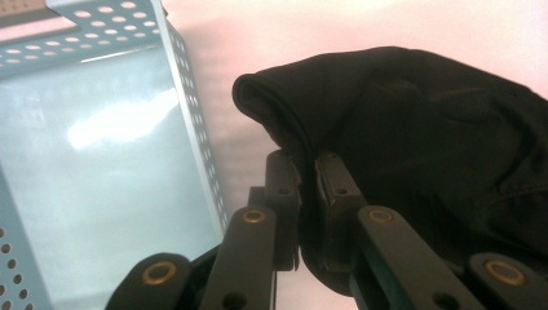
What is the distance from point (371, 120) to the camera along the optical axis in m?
0.173

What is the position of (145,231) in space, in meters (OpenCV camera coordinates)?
(-0.124, 0.074, 0.270)

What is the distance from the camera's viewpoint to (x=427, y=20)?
10.31 inches

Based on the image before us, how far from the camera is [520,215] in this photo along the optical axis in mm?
178

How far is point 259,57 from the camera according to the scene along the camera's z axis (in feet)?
0.844

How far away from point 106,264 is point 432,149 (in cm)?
30.3

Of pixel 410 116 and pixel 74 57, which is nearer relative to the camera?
pixel 410 116

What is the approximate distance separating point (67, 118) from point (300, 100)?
9.18 inches

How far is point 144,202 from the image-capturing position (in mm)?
266

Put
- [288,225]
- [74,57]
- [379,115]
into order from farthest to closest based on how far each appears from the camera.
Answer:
[74,57] > [379,115] > [288,225]

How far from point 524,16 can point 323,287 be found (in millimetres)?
332

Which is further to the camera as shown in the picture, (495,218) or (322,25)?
(322,25)

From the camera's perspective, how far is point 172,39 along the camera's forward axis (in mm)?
186

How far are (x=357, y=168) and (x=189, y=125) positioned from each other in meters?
0.109

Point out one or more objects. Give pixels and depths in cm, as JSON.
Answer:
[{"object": "garment", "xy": [400, 141], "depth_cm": 17.8}]

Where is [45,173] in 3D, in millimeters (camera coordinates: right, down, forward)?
(-211, 17, 257)

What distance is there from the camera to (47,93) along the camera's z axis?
9.75 inches

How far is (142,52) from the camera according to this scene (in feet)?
0.809
